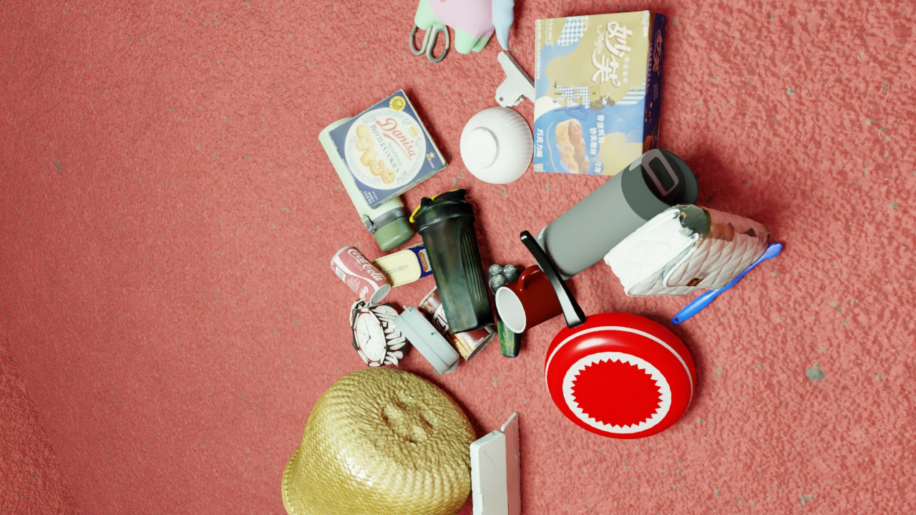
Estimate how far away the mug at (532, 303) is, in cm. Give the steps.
Opposite edges: (498, 313), (552, 287)
True size parallel to the image plane ≈ 8.9 cm
Size in pixels = √((552 - 498)² + (313 - 287)²) = 60 px
Focal length ≈ 660 px
Depth = focal length × true size / size in pixels = 660 × 8.9 / 60 = 97.9 cm
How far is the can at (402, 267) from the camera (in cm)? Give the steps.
Opposite edges: (373, 264), (424, 246)
True size parallel to the image plane ≈ 9.1 cm
Size in pixels = √((424 - 373)² + (264 - 246)²) = 54 px
Depth = focal length × true size / size in pixels = 660 × 9.1 / 54 = 111.2 cm
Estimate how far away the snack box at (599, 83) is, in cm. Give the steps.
Opposite edges: (599, 14), (599, 174)
True size parallel to the image plane ≈ 21.4 cm
Size in pixels = 174 - 14 = 160 px
Depth = focal length × true size / size in pixels = 660 × 21.4 / 160 = 88.3 cm
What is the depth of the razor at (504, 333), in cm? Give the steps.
Opposite edges: (504, 265), (507, 357)
True size parallel to the image plane ≈ 14.6 cm
Size in pixels = √((507 - 504)² + (357 - 265)²) = 92 px
Depth = focal length × true size / size in pixels = 660 × 14.6 / 92 = 104.7 cm
